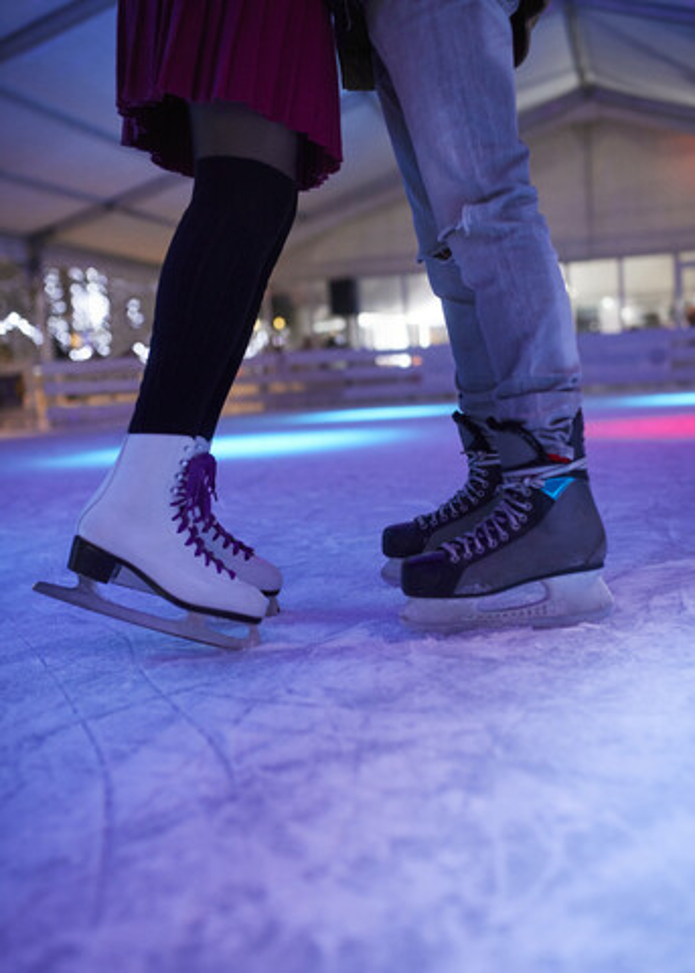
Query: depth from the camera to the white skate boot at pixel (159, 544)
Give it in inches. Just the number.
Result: 66.2
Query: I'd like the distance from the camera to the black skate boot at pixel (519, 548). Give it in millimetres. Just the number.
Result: 1754
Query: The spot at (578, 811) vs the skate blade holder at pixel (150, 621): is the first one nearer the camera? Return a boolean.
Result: true
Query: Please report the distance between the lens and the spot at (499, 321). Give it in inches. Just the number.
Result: 71.8
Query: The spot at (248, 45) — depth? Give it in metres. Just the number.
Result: 1.683
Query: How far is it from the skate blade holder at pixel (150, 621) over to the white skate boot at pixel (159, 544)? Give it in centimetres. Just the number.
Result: 9.4
